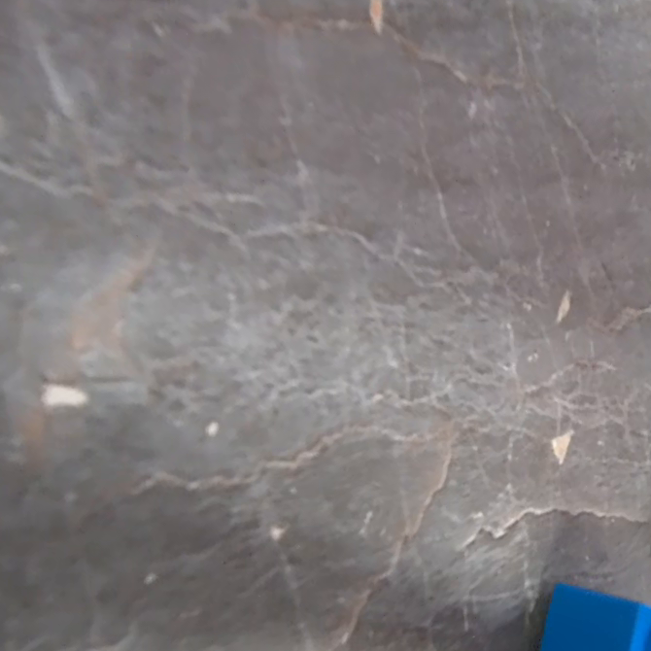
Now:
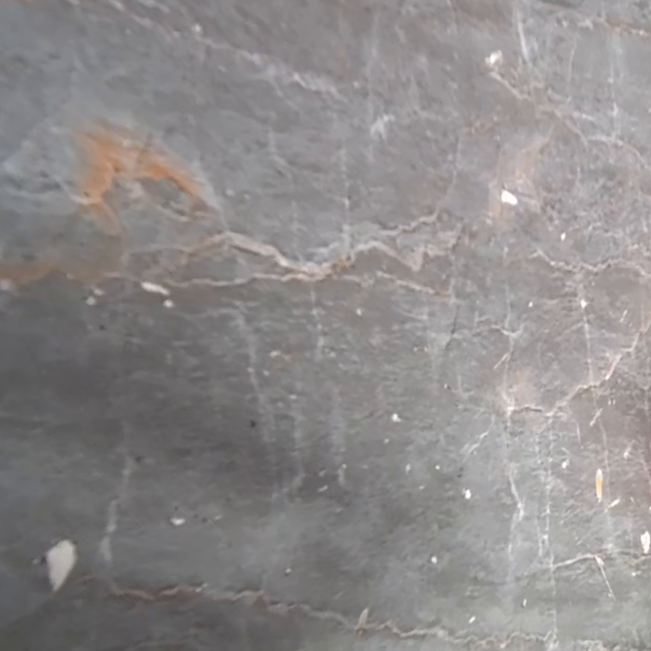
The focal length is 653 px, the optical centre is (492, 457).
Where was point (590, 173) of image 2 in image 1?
[260, 297]
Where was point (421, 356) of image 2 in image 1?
out of view
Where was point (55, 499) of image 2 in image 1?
out of view
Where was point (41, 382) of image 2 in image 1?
out of view
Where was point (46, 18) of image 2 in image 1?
out of view
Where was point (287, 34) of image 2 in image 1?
out of view
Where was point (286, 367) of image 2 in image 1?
out of view
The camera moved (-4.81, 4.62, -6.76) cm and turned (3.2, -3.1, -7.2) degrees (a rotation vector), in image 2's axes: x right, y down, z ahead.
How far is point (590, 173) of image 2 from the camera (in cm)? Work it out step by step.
In image 1: (260, 297)
Lens distortion: small, but non-square pixels can throw off triangulation
Depth by eye: about 15.9 cm
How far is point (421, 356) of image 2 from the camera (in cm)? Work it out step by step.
In image 1: out of view, so can't triangulate
Depth by eye: about 13.4 cm
